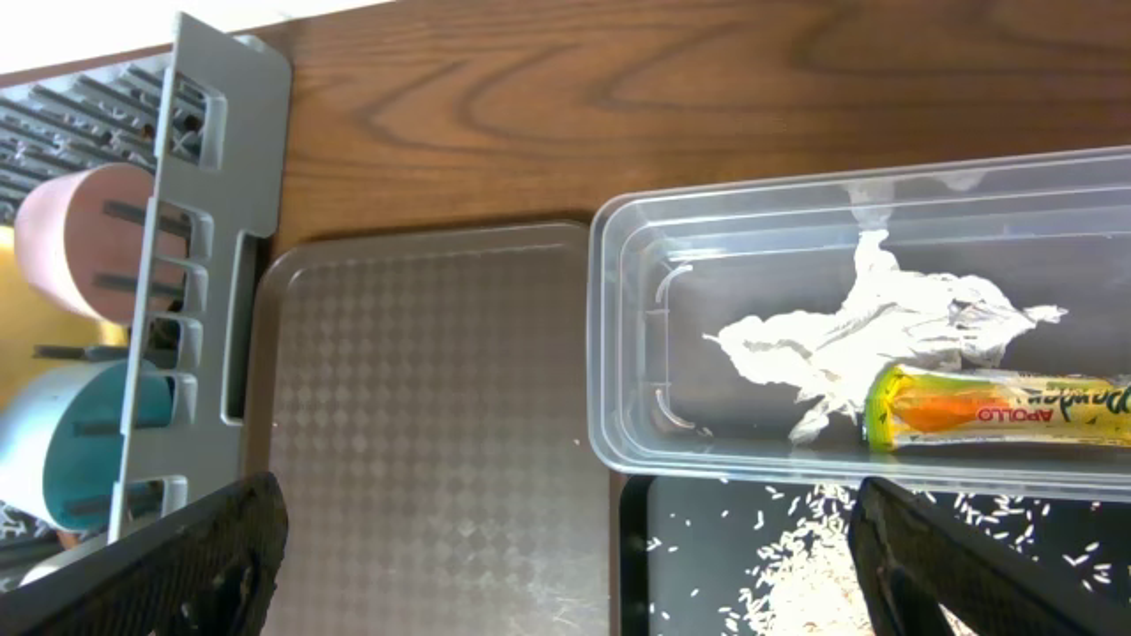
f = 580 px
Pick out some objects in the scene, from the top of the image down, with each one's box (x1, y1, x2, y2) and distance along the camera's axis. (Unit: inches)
gray dish rack: [0, 14, 292, 541]; 16.9 in
clear plastic container: [588, 147, 1131, 502]; 14.3 in
pink cup: [14, 164, 187, 325]; 14.5 in
brown tray: [244, 224, 613, 636]; 16.2 in
crumpled white tissue: [703, 230, 1067, 443]; 11.8 in
yellow snack wrapper: [864, 364, 1131, 452]; 11.4 in
black tray: [619, 477, 1131, 636]; 13.5 in

